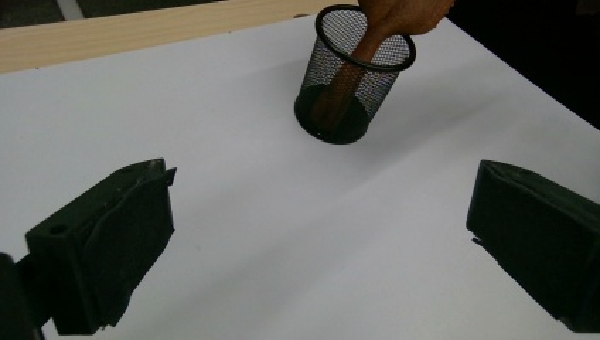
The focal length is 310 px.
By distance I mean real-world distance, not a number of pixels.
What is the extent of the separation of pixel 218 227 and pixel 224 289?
4.7 centimetres

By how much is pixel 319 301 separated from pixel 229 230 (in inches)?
3.37

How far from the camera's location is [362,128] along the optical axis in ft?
1.017

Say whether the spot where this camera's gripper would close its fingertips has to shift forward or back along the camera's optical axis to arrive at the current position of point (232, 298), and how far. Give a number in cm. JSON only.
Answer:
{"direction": "forward", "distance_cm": 10.1}

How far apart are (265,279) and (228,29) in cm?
34.3

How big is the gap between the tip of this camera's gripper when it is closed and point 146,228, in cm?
6.1

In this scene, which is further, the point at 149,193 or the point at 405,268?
the point at 405,268

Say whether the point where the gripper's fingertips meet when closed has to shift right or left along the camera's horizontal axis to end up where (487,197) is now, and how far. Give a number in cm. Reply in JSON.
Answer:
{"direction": "right", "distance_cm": 4.1}

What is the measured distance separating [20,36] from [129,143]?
207 mm

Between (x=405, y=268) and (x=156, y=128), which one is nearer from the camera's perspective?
(x=405, y=268)

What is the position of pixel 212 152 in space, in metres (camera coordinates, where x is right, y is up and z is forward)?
(-0.078, 0.016, 0.276)

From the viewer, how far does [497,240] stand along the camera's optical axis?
0.081 metres

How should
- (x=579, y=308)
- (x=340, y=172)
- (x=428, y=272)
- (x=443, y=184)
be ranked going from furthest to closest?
(x=443, y=184) > (x=340, y=172) > (x=428, y=272) > (x=579, y=308)

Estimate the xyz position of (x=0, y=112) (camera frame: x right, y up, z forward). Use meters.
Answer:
(-0.244, 0.047, 0.249)

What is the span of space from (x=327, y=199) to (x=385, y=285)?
0.085 m

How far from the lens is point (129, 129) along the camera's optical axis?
10.58 inches

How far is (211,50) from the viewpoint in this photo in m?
0.354

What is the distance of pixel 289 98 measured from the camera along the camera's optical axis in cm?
33.8

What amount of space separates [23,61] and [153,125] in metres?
0.167

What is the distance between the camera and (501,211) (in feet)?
0.259

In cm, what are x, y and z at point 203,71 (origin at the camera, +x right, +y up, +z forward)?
(-10.5, 10.7, 33.1)

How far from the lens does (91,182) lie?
0.770 ft

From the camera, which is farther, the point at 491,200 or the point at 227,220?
the point at 227,220

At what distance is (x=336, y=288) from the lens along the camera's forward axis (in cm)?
23.3

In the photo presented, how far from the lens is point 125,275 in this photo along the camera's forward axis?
6.9 centimetres

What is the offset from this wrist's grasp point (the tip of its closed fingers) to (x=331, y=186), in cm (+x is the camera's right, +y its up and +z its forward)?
(2.0, -1.3, 17.3)

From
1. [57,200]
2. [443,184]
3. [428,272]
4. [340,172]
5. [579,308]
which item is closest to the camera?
[579,308]
